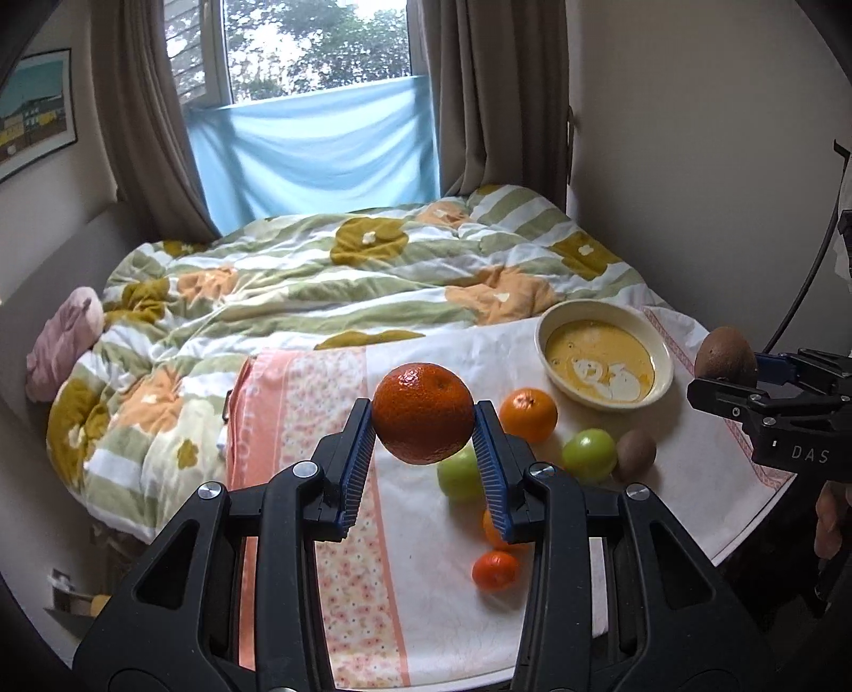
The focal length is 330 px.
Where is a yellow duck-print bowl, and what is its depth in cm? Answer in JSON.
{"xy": [601, 352], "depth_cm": 40.1}
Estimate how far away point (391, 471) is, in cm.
30.6
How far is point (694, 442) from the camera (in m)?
0.278
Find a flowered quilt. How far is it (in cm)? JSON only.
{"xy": [365, 289], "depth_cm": 85.7}
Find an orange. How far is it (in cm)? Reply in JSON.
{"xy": [421, 404], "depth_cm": 10.1}
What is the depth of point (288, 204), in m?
1.399
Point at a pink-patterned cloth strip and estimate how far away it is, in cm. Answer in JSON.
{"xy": [288, 400], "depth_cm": 38.1}
